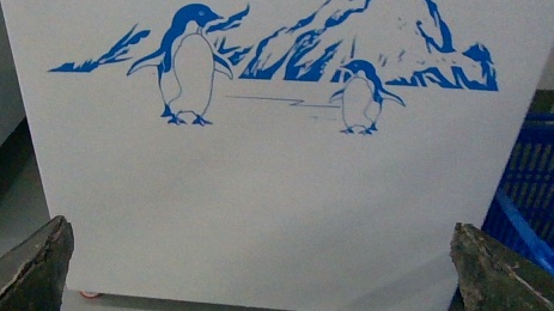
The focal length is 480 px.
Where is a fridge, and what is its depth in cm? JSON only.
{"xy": [281, 47], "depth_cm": 42.4}
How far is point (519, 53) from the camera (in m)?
0.41
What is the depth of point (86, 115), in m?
0.49
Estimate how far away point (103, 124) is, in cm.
49.2
